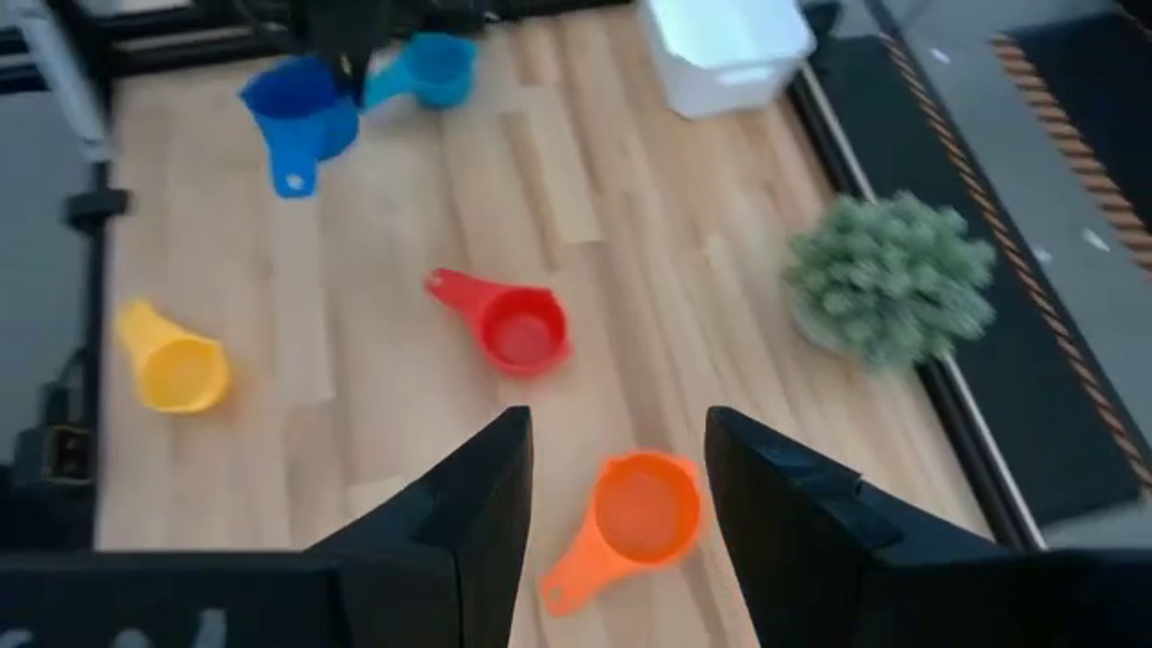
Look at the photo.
If this photo were flipped left-to-right, would the red cup at (513,314) be to the left or right of the green spiky plant?
right
Suppose the image were accidentally flipped horizontally. Would the green spiky plant then show up to the left or right of the blue measuring cup at (301,146)?
left
From the camera, which is not to the right of the other, the blue measuring cup at (301,146) or the orange cup at (638,533)?
the blue measuring cup
With pixel rows counted downward from the top edge, which has the smaller row number, the green spiky plant or the blue measuring cup at (301,146)?
the blue measuring cup
